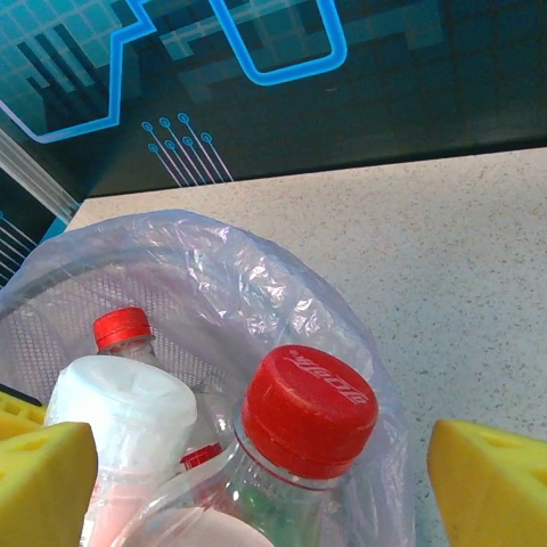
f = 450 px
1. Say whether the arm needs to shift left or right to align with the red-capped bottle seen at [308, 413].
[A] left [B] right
[B]
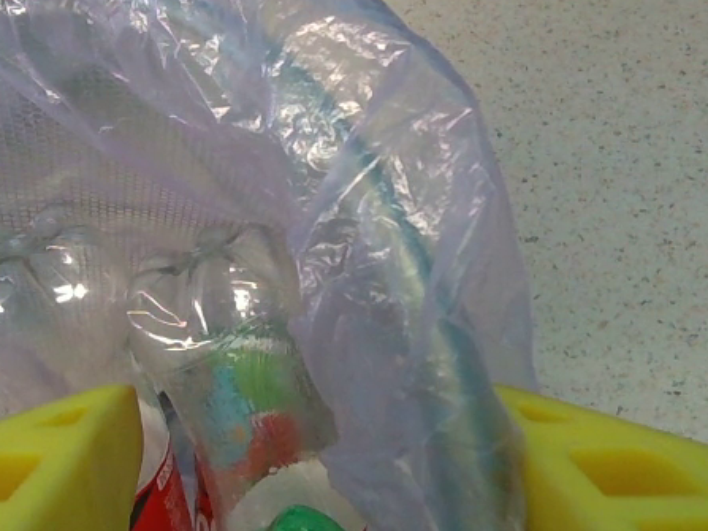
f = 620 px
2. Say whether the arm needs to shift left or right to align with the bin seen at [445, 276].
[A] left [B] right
[B]
